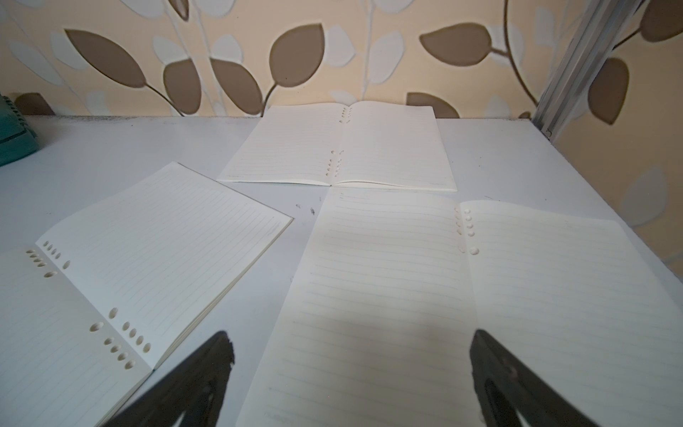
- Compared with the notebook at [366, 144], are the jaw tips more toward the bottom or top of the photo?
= bottom
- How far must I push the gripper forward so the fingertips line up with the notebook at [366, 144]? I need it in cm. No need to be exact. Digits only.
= 30
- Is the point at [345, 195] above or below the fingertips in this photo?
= above
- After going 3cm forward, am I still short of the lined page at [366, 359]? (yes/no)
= yes
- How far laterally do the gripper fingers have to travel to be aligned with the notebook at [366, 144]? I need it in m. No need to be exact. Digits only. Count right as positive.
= 0.03
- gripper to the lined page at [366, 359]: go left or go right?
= right
